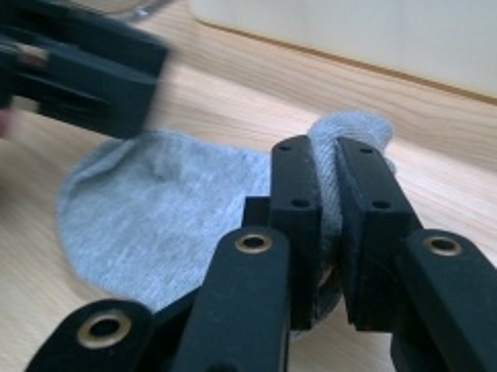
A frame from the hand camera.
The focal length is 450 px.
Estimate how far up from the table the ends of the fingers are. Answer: 5.8 cm.
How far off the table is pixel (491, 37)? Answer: 3.5 cm.
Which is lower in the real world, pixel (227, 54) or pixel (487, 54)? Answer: Pixel (227, 54).
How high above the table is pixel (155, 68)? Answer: 4.9 cm.
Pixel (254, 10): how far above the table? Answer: 2.1 cm.
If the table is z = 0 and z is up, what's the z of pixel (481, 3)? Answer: 5.0 cm.
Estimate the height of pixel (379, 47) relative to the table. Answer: 1.7 cm.
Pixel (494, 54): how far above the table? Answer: 2.8 cm.
